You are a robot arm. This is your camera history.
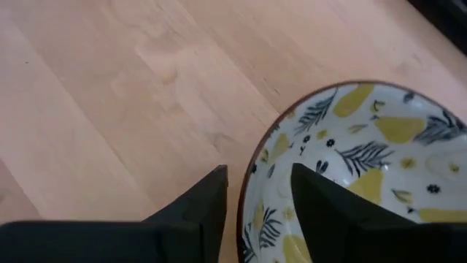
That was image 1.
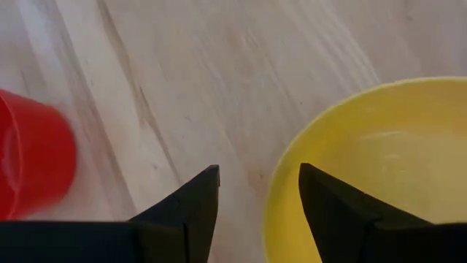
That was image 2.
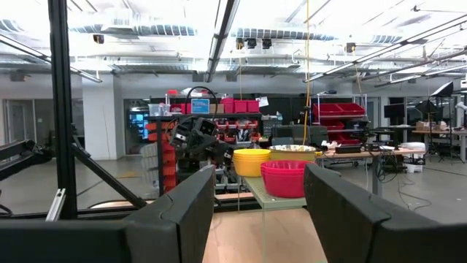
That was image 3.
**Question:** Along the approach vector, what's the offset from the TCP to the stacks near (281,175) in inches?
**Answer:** 11.7 inches

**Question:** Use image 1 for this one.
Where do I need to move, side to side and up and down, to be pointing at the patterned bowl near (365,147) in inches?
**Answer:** 2.4 inches to the right / 0.1 inches up

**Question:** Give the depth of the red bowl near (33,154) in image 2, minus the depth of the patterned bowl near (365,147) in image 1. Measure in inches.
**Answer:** 1.4 inches

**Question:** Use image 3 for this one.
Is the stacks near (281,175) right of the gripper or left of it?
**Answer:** Right

